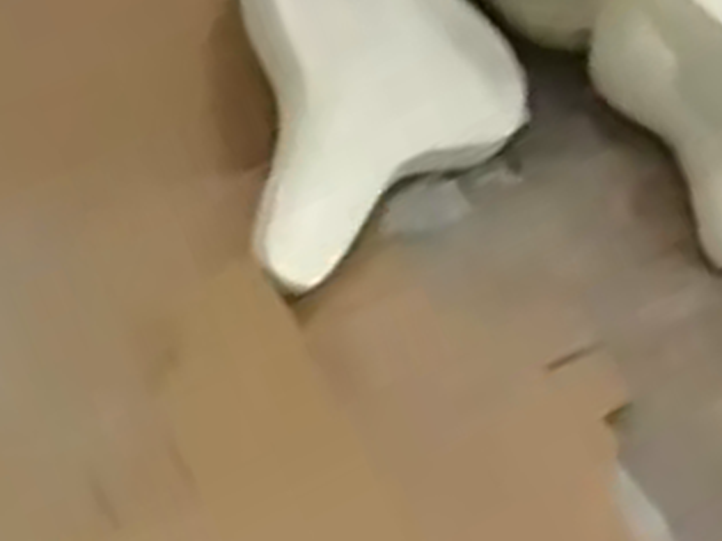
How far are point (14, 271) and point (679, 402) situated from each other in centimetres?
42.5

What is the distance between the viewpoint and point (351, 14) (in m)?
1.01

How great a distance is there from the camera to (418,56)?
1036 millimetres

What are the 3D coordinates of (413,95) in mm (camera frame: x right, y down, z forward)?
(35, -113, 1015)

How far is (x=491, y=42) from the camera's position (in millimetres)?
1073

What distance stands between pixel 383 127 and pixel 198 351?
0.650 feet

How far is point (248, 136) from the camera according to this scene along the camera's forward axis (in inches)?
41.46

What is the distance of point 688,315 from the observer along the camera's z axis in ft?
3.25

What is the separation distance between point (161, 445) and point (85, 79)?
0.26m

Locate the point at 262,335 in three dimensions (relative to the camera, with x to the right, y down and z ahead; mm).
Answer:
(-56, 38, 904)

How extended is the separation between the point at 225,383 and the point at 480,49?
32.4cm

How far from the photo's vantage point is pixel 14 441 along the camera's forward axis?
2.831 ft

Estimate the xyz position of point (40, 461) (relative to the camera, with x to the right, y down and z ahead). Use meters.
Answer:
(-0.174, 0.104, 0.860)

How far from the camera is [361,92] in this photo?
99.2cm

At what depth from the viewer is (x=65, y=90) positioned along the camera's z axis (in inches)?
39.32

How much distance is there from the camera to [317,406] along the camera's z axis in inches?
34.59

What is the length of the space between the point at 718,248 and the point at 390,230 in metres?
0.22

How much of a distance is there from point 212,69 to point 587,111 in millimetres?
270
